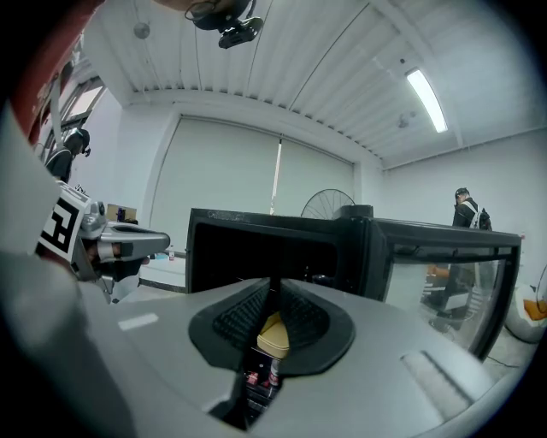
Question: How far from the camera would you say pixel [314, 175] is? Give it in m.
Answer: About 2.2 meters from the camera.

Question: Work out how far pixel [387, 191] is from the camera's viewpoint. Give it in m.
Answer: 2.4 meters or so.

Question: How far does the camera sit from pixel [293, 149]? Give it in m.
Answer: The depth is 2.1 meters.

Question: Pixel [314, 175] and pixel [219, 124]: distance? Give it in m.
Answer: About 1.8 meters.

